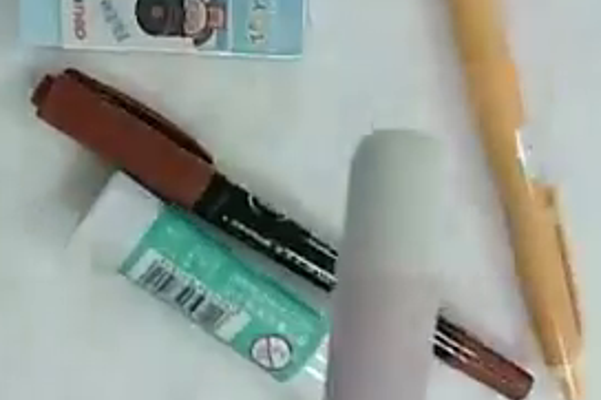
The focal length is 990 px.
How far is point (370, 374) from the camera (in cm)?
13.3
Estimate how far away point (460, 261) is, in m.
0.266
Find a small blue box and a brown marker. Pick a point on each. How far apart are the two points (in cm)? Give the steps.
Small blue box: at (76, 12), depth ~ 21.9 cm
Brown marker: at (96, 113), depth ~ 22.9 cm
Difference in the image plane ~ 2.0 cm
Depth difference = 22.9 - 21.9 = 1.0 cm
Straight-line distance = sqrt(difference in the image plane**2 + depth difference**2) = sqrt(2.0**2 + 1.0**2) = 2.2 cm
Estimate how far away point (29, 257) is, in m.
0.236
